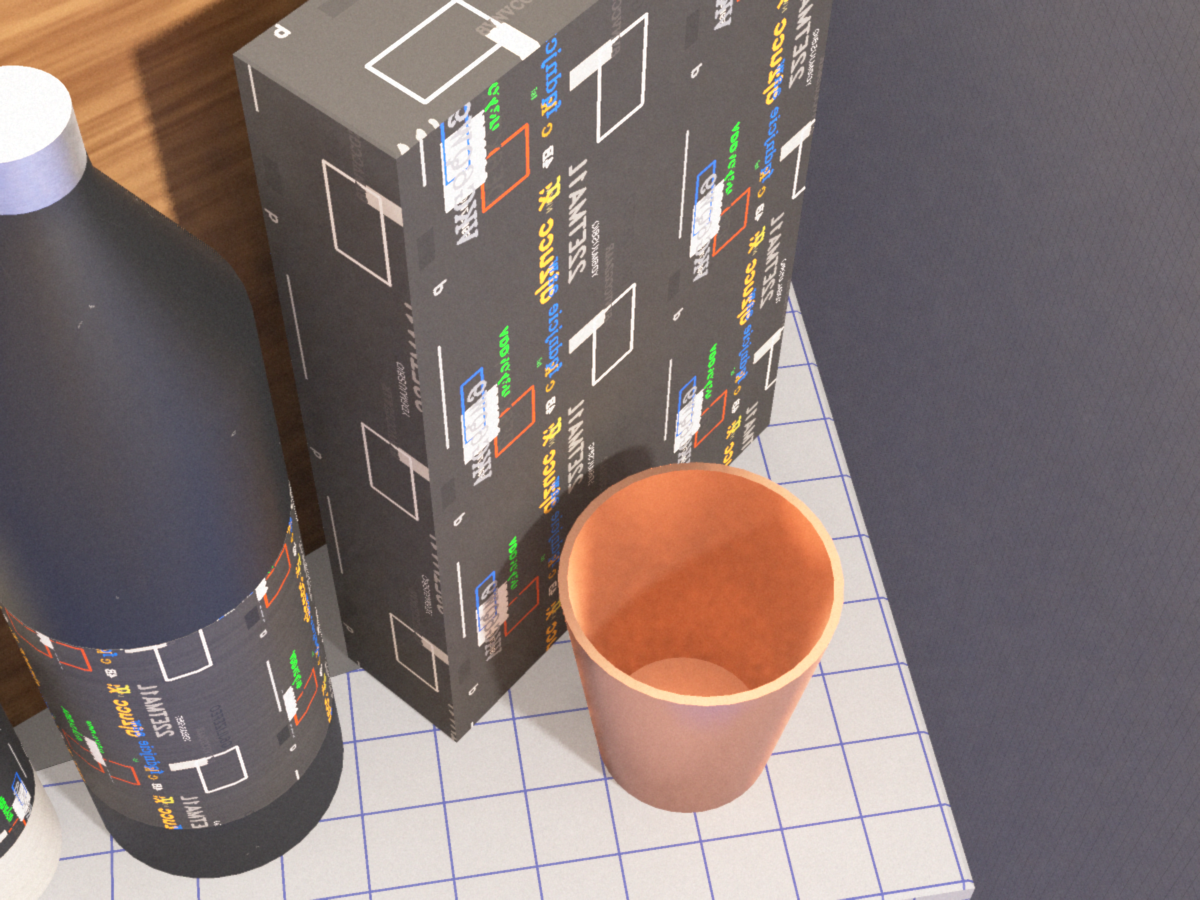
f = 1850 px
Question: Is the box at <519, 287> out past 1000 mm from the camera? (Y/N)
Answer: N

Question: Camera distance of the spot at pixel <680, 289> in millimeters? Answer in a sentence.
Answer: I'd estimate 596 mm.

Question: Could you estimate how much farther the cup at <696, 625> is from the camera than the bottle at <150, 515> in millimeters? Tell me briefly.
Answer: About 204 mm further away.

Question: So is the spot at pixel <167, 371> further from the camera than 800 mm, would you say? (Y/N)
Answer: N

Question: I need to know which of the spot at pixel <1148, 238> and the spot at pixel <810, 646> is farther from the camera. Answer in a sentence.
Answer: The spot at pixel <1148, 238> is further.

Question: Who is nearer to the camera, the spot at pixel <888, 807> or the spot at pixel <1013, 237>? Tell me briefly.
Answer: Should be the spot at pixel <888, 807>.

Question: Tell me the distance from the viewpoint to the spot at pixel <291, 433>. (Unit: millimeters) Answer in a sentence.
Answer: The camera is 645 mm from the spot at pixel <291, 433>.

